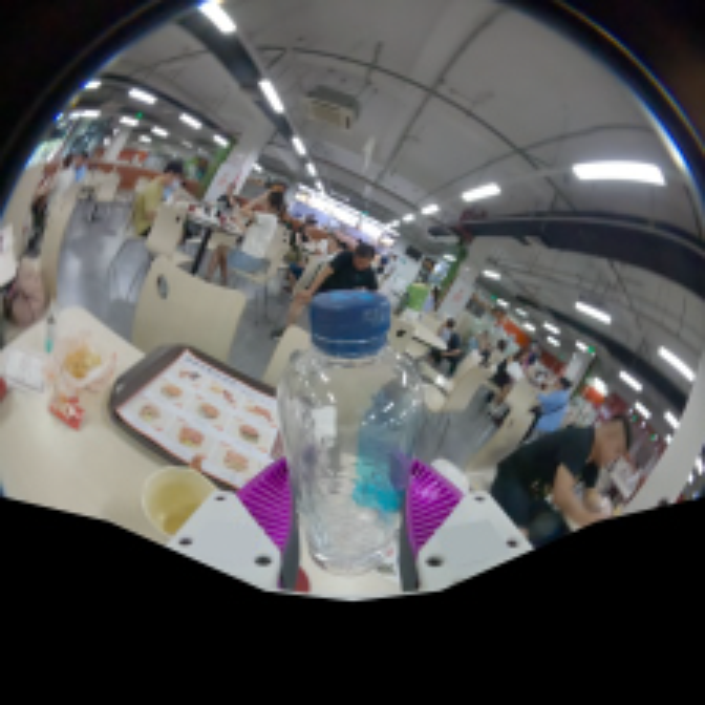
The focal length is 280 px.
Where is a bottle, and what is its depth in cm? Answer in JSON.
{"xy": [350, 410], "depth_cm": 8.5}
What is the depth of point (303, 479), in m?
0.10
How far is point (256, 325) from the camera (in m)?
2.64
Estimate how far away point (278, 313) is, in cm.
324.0
